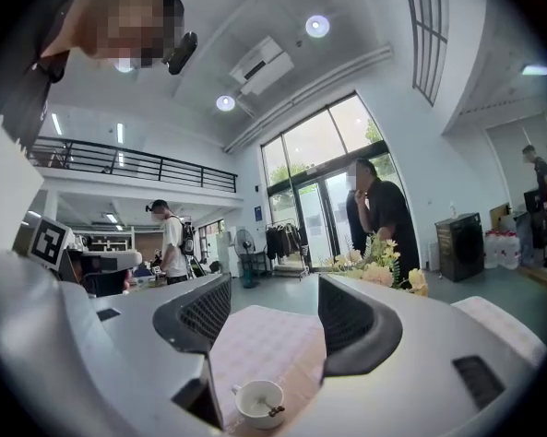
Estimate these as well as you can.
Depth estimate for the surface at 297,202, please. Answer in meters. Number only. 3.562
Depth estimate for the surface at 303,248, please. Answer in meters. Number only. 3.197
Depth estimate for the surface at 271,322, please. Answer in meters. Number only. 0.560
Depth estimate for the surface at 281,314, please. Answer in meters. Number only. 0.611
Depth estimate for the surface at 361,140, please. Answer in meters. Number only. 2.559
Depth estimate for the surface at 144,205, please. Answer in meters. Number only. 2.856
